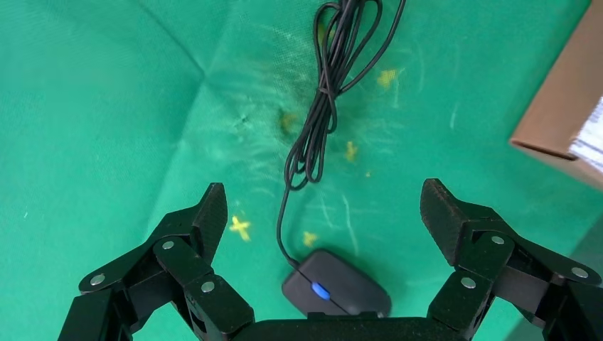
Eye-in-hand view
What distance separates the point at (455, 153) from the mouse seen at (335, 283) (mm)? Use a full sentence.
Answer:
The 3D distance between the point at (455, 153) and the mouse seen at (335, 283) comes to 137 mm.
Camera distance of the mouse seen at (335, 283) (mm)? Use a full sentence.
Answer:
The distance from the camera to the mouse seen at (335, 283) comes out to 242 mm.
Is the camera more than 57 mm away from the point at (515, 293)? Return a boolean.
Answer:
True
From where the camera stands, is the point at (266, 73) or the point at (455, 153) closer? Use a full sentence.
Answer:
Weighing the point at (266, 73) against the point at (455, 153) for camera distance, the nearer is the point at (266, 73).
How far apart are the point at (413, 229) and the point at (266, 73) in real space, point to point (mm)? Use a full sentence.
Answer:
The point at (413, 229) and the point at (266, 73) are 171 mm apart.
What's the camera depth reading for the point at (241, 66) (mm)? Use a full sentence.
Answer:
The point at (241, 66) has a depth from the camera of 173 mm.
